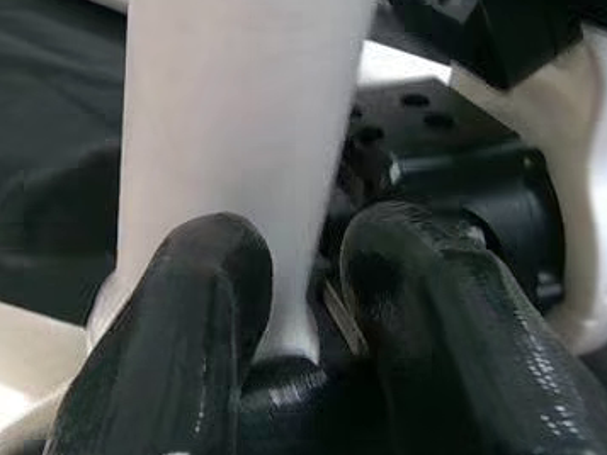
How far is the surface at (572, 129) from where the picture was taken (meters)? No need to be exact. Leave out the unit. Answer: 0.12
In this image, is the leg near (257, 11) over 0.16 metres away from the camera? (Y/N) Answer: N.
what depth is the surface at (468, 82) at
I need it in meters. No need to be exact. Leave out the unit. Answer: 0.14
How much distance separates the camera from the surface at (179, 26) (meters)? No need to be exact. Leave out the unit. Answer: 0.09
